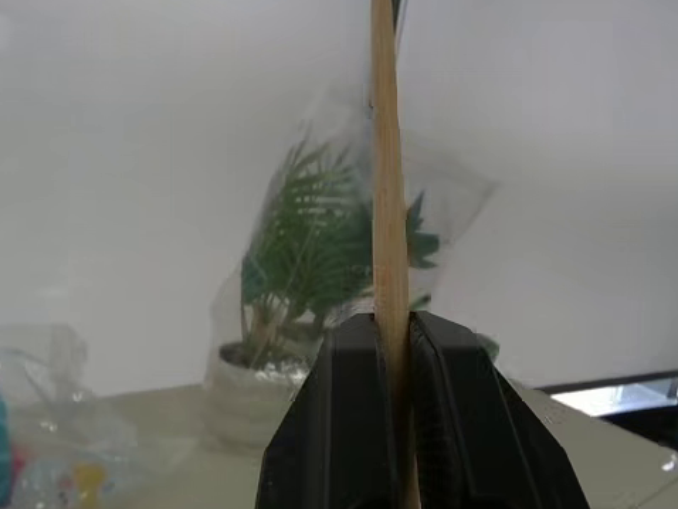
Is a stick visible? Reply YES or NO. YES.
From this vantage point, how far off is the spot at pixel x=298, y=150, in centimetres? About 49.7 cm.
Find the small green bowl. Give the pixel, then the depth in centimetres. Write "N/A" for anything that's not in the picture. N/A
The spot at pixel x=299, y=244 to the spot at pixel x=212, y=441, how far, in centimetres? About 20.1 cm.
